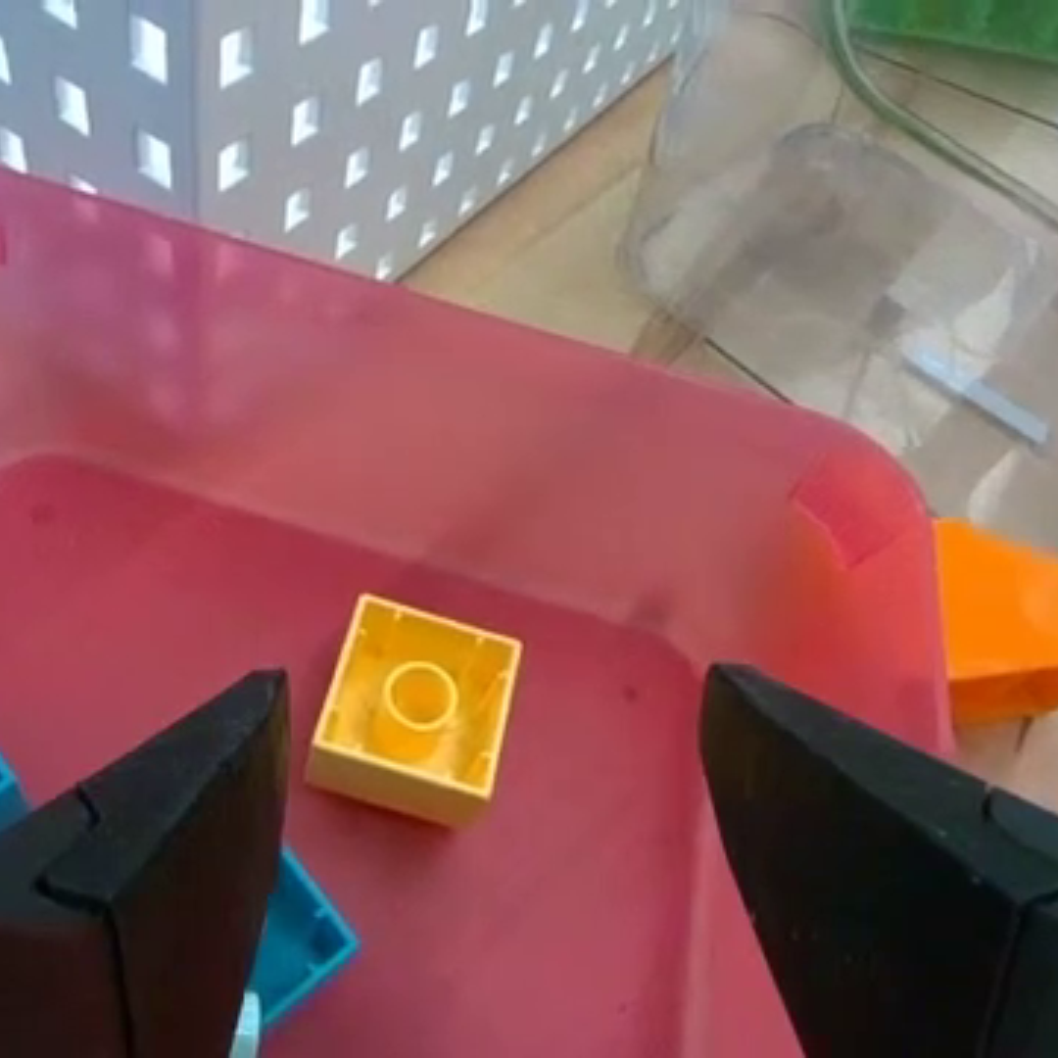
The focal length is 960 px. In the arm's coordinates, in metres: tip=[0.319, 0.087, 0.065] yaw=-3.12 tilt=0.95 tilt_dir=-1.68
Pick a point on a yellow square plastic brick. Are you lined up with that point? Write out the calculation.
Yellow square plastic brick: at (412, 724)
Spot straight below the gripper: (394, 881)
Error right in the image ~ -0.001 m
Error up in the image ~ 0.020 m
Image right, in the arm's axes = (cos(yaw), sin(yaw)) = (cos(-3.12), sin(-3.12)) = (-1.000, -0.022)
Image up, in the arm's axes = (-sin(yaw), cos(yaw)) = (0.022, -1.000)
Move = error right * image right + error up * image up = -0.001 * (-1.000, -0.022) + 0.020 * (0.022, -1.000) = (0.001, -0.020) m
New position = tip + move = (0.319, 0.087) + (0.001, -0.020) = (0.320, 0.067) m
Length of the move = sqrt(0.001**2 + (-0.020)**2) = 0.02002 m
Lined up (within 0.02 m)? 0.02002 >= 0.02, so no
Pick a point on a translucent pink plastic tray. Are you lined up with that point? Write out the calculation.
Translucent pink plastic tray: at (66, 442)
Spot straight below the gripper: (394, 881)
Error right in the image ~ -0.075 m
Error up in the image ~ 0.090 m
Image right, in the arm's axes = (cos(yaw), sin(yaw)) = (cos(-3.12), sin(-3.12)) = (-1.000, -0.022)
Image up, in the arm's axes = (-sin(yaw), cos(yaw)) = (0.022, -1.000)
Move = error right * image right + error up * image up = -0.075 * (-1.000, -0.022) + 0.090 * (0.022, -1.000) = (0.077, -0.088) m
New position = tip + move = (0.319, 0.087) + (0.077, -0.088) = (0.396, -0.001) m
Length of the move = sqrt(0.077**2 + (-0.088)**2) = 0.117 m
Lined up (within 0.02 m)? 0.117 >= 0.02, so no
